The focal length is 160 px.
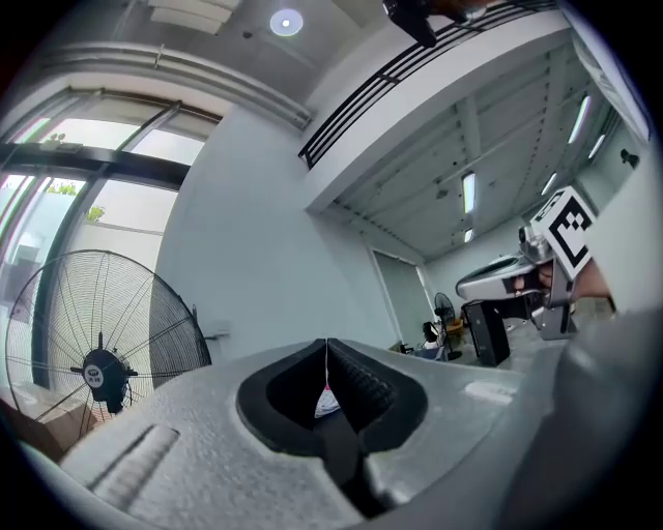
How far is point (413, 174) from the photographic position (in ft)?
5.843

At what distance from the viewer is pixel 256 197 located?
4.247 feet

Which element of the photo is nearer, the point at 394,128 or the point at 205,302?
the point at 205,302

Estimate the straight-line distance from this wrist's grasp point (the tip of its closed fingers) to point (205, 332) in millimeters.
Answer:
879

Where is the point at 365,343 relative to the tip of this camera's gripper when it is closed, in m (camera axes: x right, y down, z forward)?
(0.357, 0.743, 1.296)

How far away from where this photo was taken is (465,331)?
3.227 meters

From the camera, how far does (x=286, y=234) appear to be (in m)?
1.352

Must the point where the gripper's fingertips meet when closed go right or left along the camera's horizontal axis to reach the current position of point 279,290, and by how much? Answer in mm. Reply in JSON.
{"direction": "left", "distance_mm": 349}

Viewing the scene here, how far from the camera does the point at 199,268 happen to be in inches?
29.67

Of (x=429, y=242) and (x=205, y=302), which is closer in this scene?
(x=205, y=302)

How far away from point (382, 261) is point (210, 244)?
2888mm

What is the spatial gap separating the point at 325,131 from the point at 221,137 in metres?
1.413

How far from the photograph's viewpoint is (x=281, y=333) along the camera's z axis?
3.044 ft

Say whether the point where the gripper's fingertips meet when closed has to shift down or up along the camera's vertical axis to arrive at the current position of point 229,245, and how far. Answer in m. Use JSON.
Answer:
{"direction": "up", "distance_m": 0.161}

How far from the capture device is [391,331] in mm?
1832

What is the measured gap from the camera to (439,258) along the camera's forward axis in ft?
14.598

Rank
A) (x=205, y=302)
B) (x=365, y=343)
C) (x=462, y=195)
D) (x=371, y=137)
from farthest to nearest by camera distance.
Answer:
(x=462, y=195)
(x=365, y=343)
(x=371, y=137)
(x=205, y=302)

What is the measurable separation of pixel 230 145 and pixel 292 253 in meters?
1.446

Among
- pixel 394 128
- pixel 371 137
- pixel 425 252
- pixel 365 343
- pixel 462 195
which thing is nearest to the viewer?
pixel 394 128

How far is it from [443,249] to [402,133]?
4554 millimetres

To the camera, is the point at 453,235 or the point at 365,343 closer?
the point at 365,343

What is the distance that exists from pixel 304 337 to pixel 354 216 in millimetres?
1869

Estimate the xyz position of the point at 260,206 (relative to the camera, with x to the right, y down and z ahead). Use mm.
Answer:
(-596, -492, 1284)

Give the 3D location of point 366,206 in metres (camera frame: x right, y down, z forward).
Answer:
(0.579, -0.838, 2.250)

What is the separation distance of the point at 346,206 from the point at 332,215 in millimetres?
347

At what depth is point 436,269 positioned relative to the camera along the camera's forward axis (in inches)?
175.16

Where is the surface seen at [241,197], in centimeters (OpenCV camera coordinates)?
(-72.8, -55.0, 117.7)
